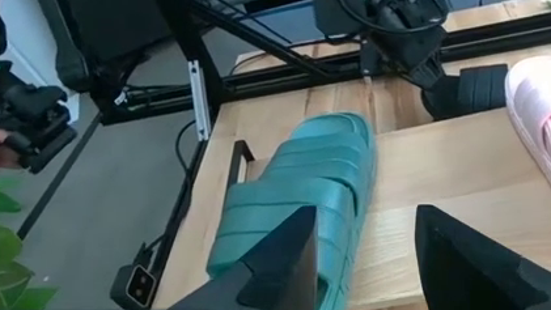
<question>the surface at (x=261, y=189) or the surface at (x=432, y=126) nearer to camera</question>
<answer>surface at (x=261, y=189)</answer>
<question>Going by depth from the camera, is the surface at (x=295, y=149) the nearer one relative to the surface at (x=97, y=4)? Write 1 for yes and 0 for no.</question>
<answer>1</answer>
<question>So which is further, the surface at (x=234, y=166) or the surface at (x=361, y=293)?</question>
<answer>surface at (x=234, y=166)</answer>
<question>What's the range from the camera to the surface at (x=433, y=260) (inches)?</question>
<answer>3.4</answer>
